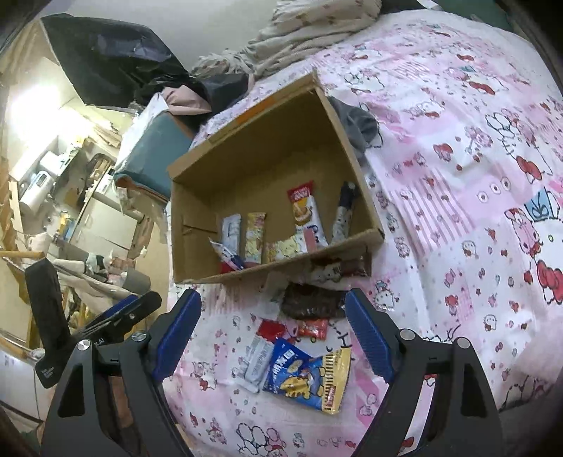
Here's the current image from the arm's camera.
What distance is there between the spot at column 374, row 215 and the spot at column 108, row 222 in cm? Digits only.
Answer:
293.6
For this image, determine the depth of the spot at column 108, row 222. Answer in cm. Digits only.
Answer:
215.9
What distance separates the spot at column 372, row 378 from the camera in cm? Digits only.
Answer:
17.0
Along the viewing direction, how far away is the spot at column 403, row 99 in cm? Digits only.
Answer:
27.9
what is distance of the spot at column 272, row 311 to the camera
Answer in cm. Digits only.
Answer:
27.7
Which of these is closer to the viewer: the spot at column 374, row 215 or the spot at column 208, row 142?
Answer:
spot at column 374, row 215
